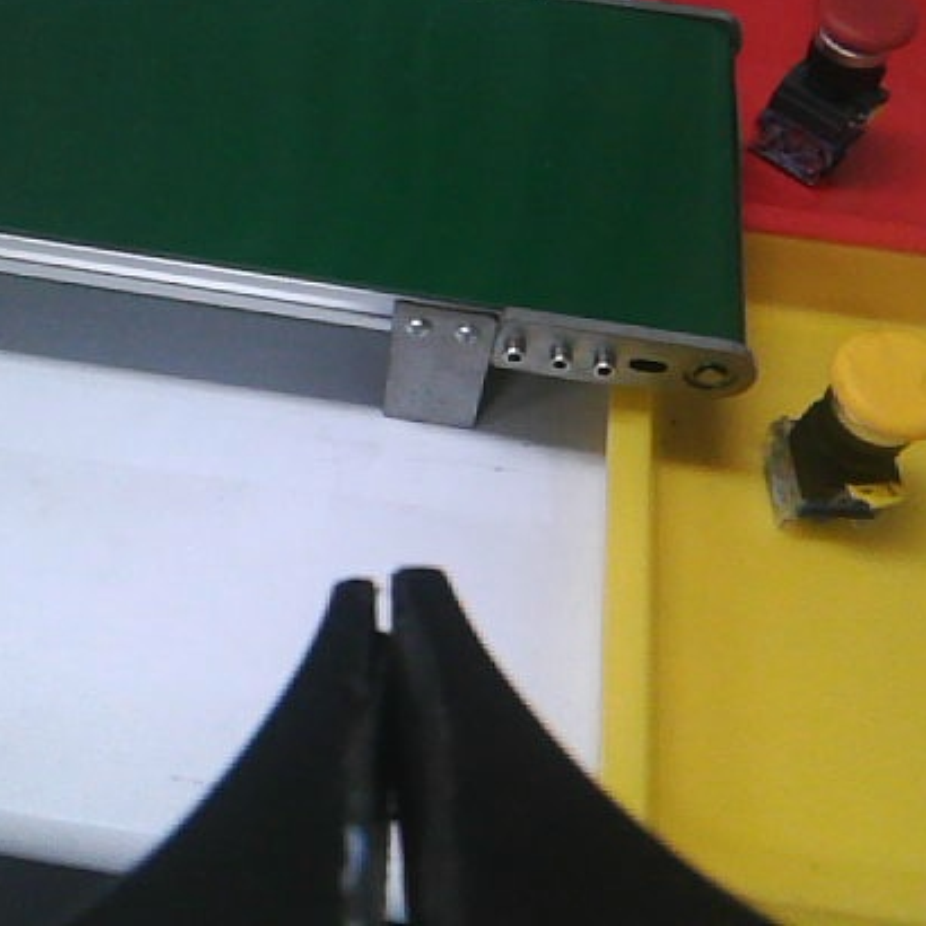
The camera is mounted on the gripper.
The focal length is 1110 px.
Does the left side of the frame lie nearer to the red button at (866, 16) than the right side does?
no
Turn this picture through a half turn: is the yellow tray at (854, 712) then on the right or left of it?
left
Is the yellow tray at (854, 712) neither left of the centre nor in the exact middle of the photo?
yes
